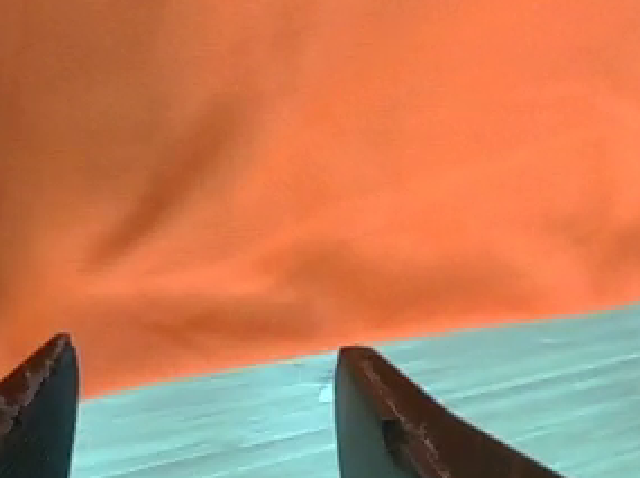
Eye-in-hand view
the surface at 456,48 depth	19 centimetres
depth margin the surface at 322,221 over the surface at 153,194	3 centimetres
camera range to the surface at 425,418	11 centimetres
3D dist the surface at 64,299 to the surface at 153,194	3 centimetres
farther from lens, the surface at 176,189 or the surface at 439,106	The surface at 439,106
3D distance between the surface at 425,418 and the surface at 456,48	10 centimetres
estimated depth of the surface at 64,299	17 centimetres
